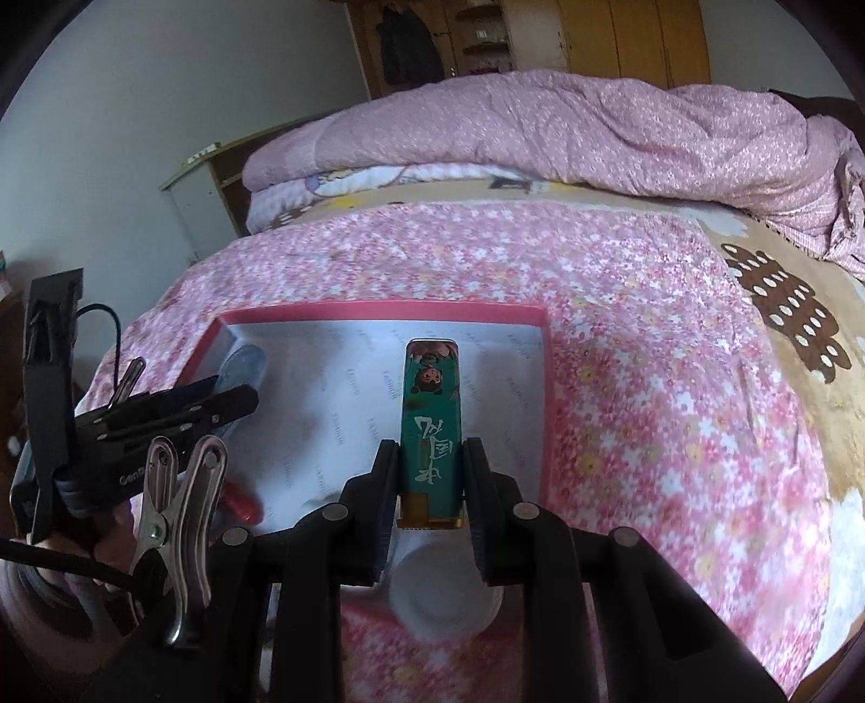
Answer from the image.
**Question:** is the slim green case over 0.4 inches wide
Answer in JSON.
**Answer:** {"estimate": true}

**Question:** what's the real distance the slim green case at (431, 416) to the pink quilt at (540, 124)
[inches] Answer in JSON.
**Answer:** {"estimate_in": 24.0}

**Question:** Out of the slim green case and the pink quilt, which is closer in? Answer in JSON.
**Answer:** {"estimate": "slim green case"}

